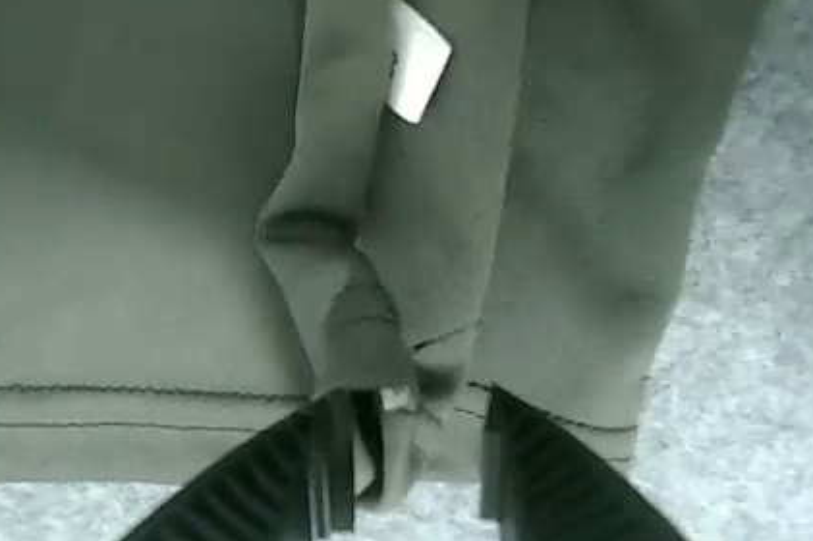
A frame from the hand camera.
The olive shirt appears at a camera distance of 146 millimetres.
At full length, the small white label measures close to 17 millimetres.
A straight line from the small white label at (412, 60) to the olive shirt at (82, 155) would be 57 millimetres long.
